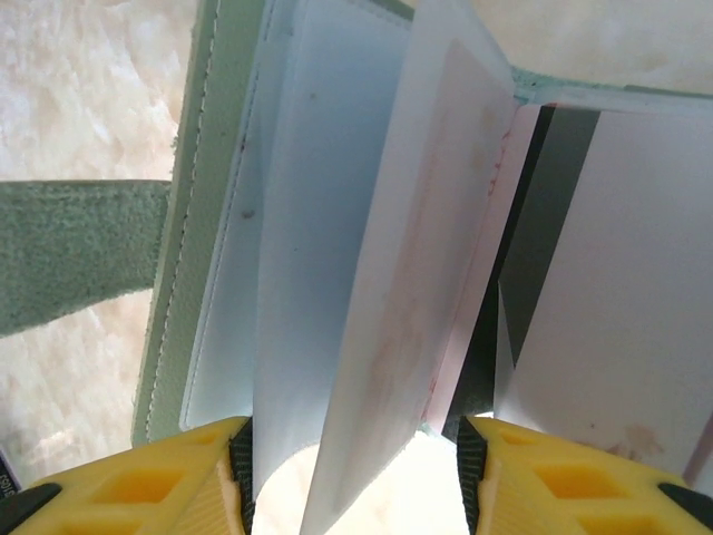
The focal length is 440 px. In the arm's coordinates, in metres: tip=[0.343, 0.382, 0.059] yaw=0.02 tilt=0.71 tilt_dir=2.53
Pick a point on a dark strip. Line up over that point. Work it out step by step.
Dark strip: pixel (565, 147)
Spot straight below the gripper: (395, 415)
Gap right in the image ≈ 0.033 m
Gap up in the image ≈ 0.063 m
Image right, in the arm's axes = (cos(yaw), sin(yaw)) = (cos(0.02), sin(0.02)) = (1.000, 0.020)
Image up, in the arm's axes = (-sin(yaw), cos(yaw)) = (-0.020, 1.000)
Move = gap right · image right + gap up · image up = 0.033 · (1.000, 0.020) + 0.063 · (-0.020, 1.000) = (0.032, 0.064) m
Target = tip + move = (0.343, 0.382) + (0.032, 0.064) = (0.375, 0.446) m
Distance to move = √(0.032² + 0.064²) = 0.072 m
Lined up already (within 0.02 m)? 0.072 ≥ 0.02, so no
